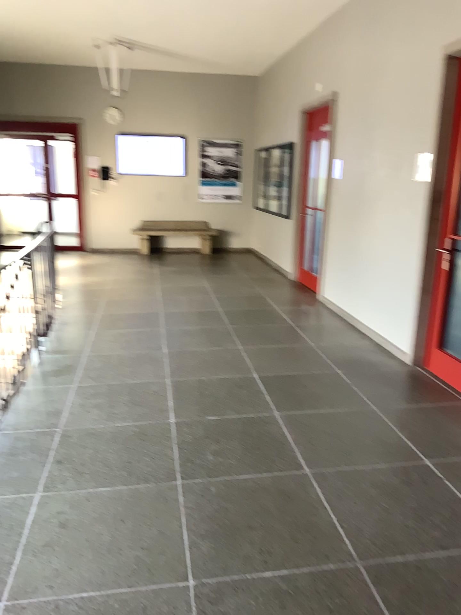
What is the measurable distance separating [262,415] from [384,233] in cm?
228

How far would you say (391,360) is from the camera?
4410 millimetres

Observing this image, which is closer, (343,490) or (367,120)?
(343,490)

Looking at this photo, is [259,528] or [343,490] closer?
[259,528]

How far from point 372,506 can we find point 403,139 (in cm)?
317

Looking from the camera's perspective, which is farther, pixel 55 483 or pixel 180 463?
pixel 180 463

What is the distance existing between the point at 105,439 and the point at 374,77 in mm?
4028

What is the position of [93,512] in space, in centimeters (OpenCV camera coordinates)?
(-64, 95, 238)

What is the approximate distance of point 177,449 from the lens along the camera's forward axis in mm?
2932

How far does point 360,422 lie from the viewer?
3.29 metres

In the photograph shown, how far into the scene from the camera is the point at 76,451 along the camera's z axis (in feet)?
9.47

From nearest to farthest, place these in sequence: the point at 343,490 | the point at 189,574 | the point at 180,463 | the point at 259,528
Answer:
the point at 189,574, the point at 259,528, the point at 343,490, the point at 180,463

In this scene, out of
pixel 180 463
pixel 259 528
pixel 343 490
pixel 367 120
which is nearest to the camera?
pixel 259 528

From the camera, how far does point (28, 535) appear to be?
7.29 ft

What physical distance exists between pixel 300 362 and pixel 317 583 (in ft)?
7.97

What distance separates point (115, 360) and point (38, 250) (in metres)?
1.15

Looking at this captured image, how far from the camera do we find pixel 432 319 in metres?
4.07

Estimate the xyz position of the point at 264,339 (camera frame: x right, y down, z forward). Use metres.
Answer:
(0.31, 0.32, 4.92)

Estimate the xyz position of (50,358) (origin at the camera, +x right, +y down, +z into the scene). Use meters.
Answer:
(-1.52, 0.44, 4.30)

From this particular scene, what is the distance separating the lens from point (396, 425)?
3.26 meters

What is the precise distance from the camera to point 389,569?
6.79 ft

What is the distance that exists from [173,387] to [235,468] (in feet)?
3.79

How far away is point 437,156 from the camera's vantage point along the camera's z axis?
388 cm
